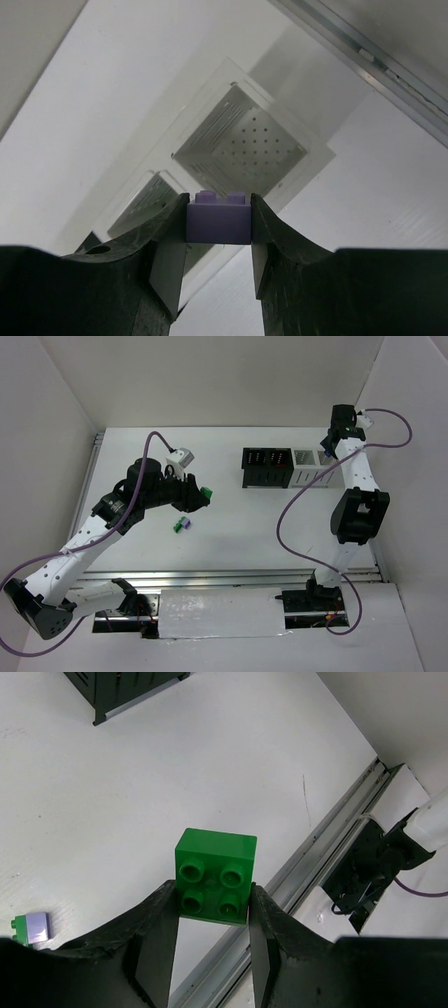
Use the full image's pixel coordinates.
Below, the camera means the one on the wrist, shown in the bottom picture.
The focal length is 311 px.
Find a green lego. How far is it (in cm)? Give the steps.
Location: (214, 875)
Edges: (206, 921), (217, 832)
Apparent size = √((217 − 206)² + (921 − 832)²) = 90 px
Actual size ≈ 4.0 cm
Distance from the camera = focal length × actual size / apparent size = 311 × 4.0 / 90 = 13.8 cm
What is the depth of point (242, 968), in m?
0.46
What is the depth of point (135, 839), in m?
0.42
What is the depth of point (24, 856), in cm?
36.6
